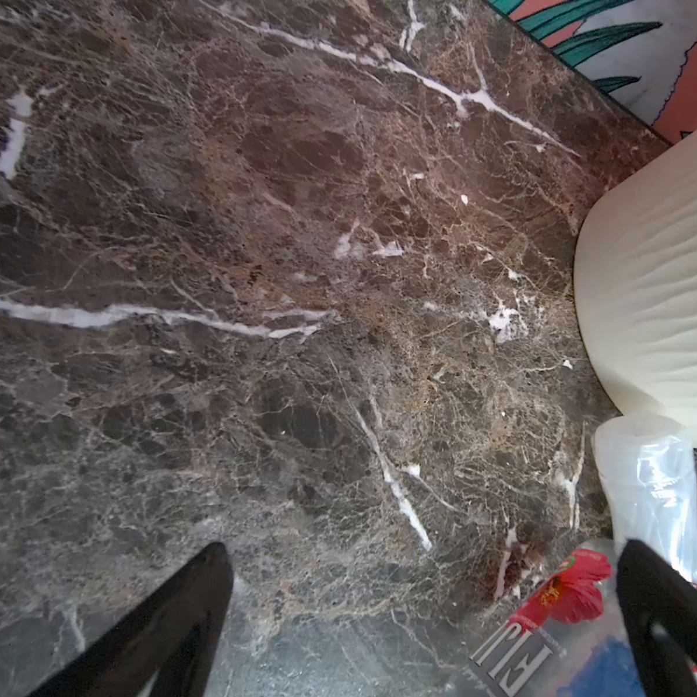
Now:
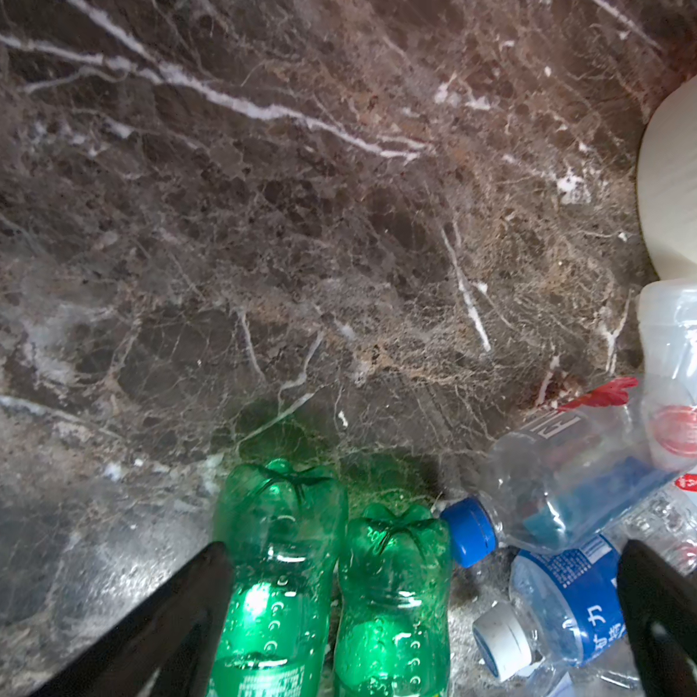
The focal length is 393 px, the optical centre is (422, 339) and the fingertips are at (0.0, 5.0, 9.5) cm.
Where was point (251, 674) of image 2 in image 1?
out of view
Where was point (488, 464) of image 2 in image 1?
out of view
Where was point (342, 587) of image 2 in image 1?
out of view
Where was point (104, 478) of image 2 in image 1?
out of view
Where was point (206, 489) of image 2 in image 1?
out of view
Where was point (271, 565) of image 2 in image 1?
out of view
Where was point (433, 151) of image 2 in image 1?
[337, 318]
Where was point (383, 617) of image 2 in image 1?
out of view
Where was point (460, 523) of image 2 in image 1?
out of view
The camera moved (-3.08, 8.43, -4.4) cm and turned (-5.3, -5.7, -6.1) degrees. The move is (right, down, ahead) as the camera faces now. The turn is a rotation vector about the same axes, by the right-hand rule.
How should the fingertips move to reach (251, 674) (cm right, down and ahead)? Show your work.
Match in image 1: out of view, so can't triangulate
Estimated depth ≈ 15.6 cm
Right of the camera ≈ -6.8 cm
Down from the camera ≈ 12.5 cm
From the fingertips = (right, down, depth) - fingertips = (-6.8, 12.5, 15.6) - (0.0, 5.0, 9.5) = (-6.8, 7.5, 6.1) cm
Is that point where the fingertips would close? no
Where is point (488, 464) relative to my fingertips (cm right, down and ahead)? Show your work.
Match in image 1: out of view, so can't triangulate
Estimated depth ≈ 25.8 cm
Right of the camera ≈ 4.4 cm
Down from the camera ≈ 7.7 cm
From the fingertips = (right, down, depth) - fingertips = (4.4, 7.7, 25.8) - (0.0, 5.0, 9.5) = (4.4, 2.7, 16.3) cm
Is that point where the fingertips would close? no
